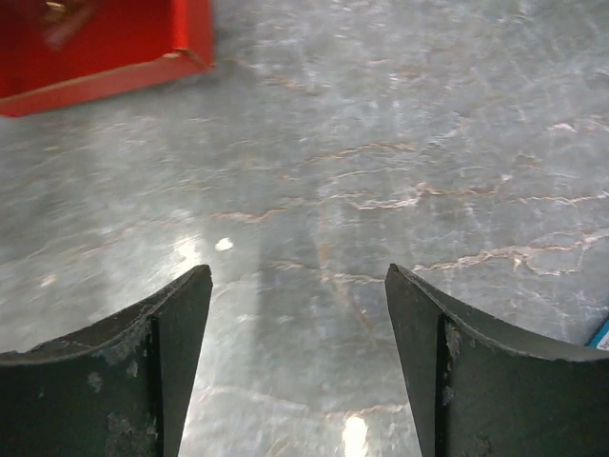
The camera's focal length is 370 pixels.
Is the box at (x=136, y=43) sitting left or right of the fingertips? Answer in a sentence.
In the photo, the box at (x=136, y=43) is found to the left of the gripper.
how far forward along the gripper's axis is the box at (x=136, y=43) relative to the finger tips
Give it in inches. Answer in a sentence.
Moving straight along its axis, the tool tip reaches the level of the box at (x=136, y=43) after 5.2 in.
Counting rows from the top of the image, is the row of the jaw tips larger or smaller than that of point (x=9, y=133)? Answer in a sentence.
The row number is larger for the jaw tips.
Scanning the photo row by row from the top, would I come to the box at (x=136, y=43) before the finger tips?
Yes.
